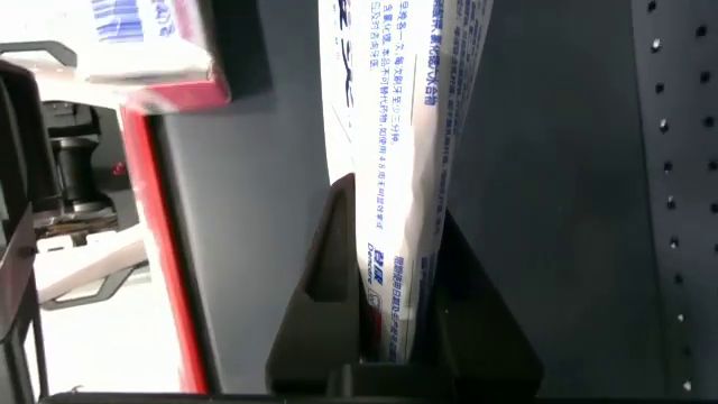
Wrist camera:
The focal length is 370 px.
### Say the depth of the spot at pixel column 634, row 272.
9.9 inches

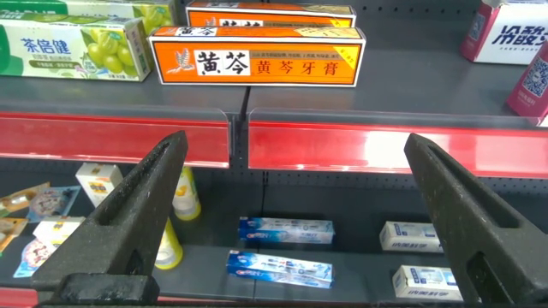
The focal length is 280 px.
### Say the depth of the spot at pixel column 541, row 138.
9.1 inches

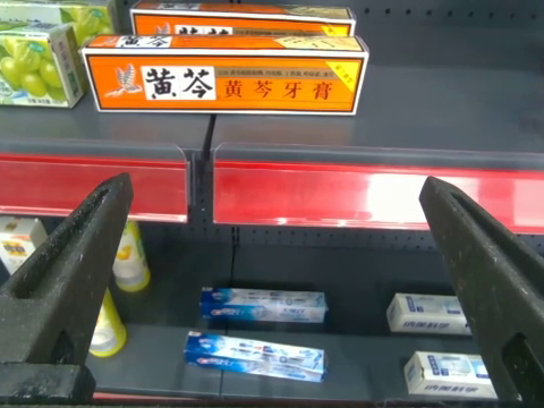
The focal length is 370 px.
### Say the depth of the spot at pixel column 195, row 243.
28.5 inches

